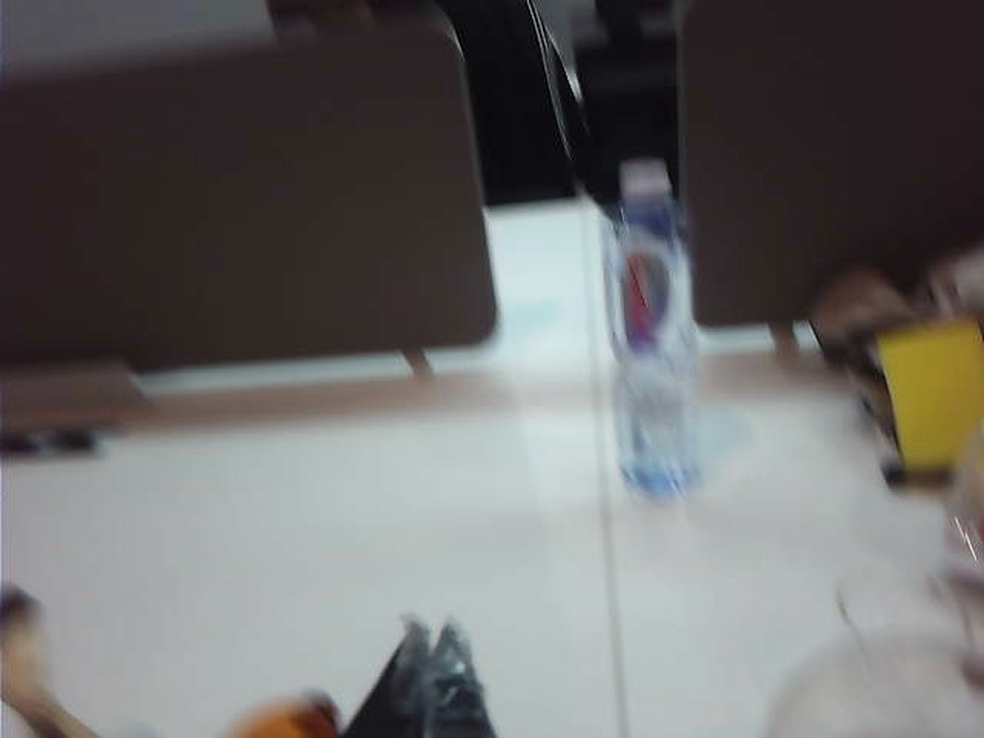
gap fingertips the bottle near (651, 314)	409 millimeters
